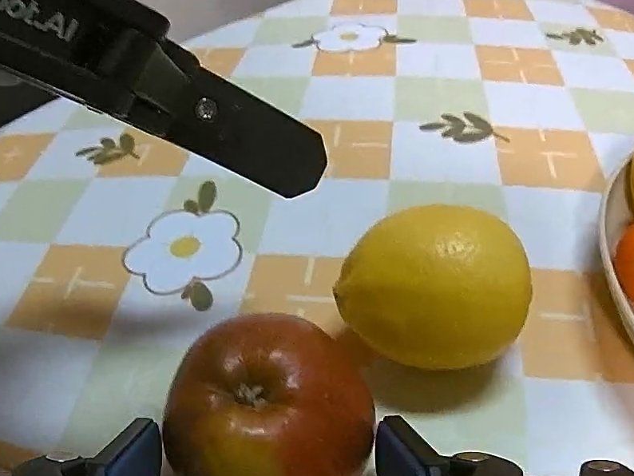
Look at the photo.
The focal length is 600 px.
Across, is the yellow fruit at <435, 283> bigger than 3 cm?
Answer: yes
